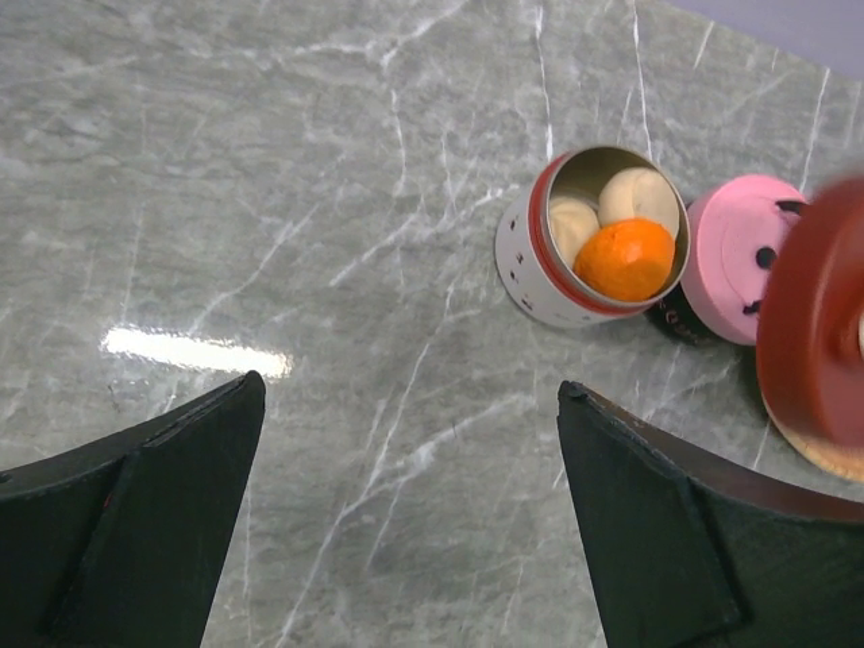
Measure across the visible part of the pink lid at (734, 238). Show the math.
True span ≈ 11.5 cm
Opposite edges: (705, 323), (756, 175)
Span in pixels = √((756 − 705)² + (323 − 175)²) = 157 px
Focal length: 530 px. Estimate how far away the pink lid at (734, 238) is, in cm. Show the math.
Depth = focal length × true span / span in pixels = 530 × 11.5 / 157 = 38.8 cm
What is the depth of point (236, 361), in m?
0.333
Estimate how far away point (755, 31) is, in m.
0.521
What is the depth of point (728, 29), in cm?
51.5
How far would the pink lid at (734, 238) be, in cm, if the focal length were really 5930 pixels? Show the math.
Depth = focal length × true span / span in pixels = 5930 × 11.5 / 157 = 434.4 cm
